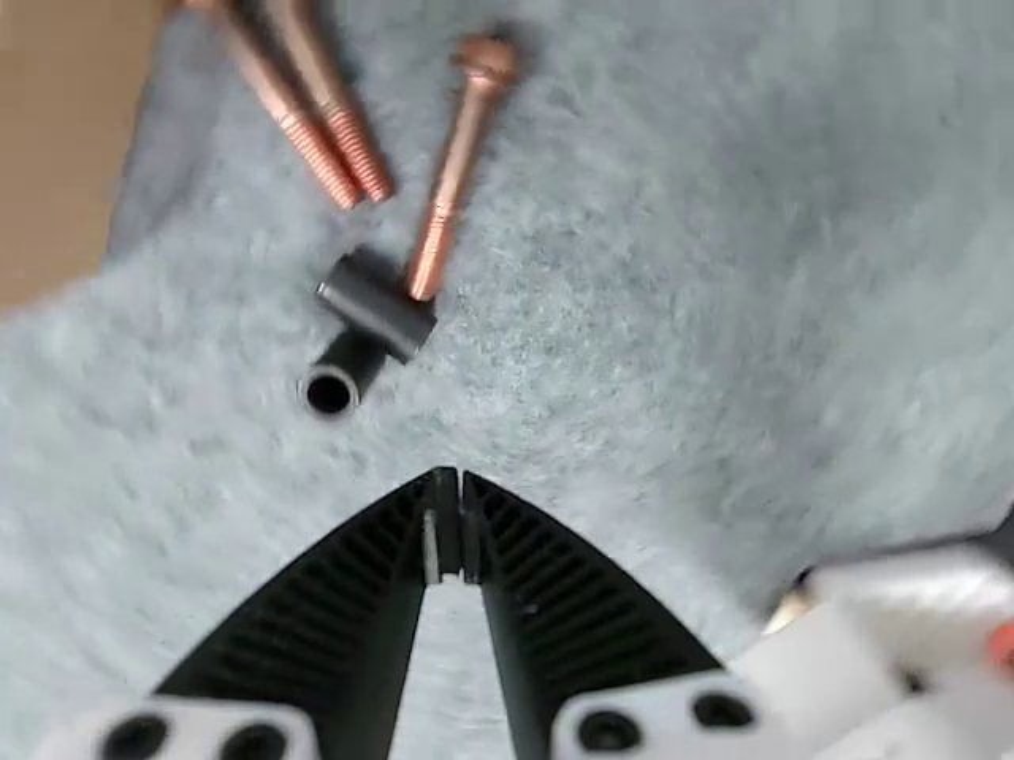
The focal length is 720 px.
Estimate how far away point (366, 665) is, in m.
0.088
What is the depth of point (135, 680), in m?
0.280
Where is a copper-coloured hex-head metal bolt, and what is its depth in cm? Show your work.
Pixel: (487, 62)
Edges: (437, 291), (490, 37)
Apparent size = √((490 − 437)² + (291 − 37)²) = 259 px
True size ≈ 7.1 cm
Distance = focal length × true size / apparent size = 720 × 7.1 / 259 = 19.7 cm
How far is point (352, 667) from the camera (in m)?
0.087
